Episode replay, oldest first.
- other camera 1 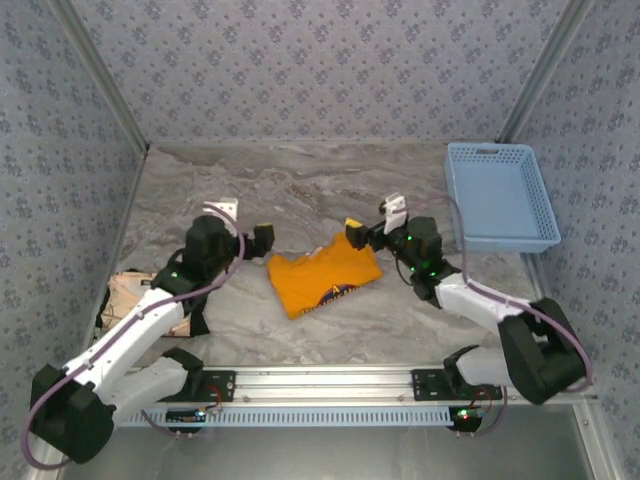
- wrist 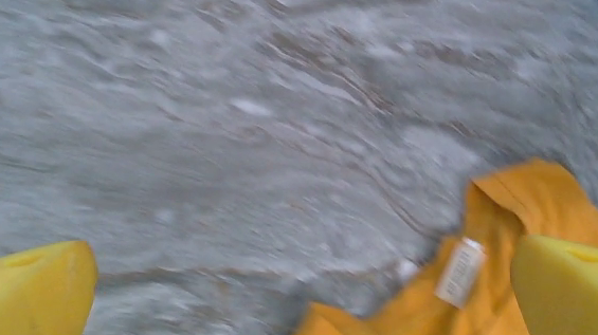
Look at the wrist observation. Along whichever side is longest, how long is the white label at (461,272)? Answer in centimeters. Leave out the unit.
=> 4.5
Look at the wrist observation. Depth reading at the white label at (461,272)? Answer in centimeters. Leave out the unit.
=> 27.2
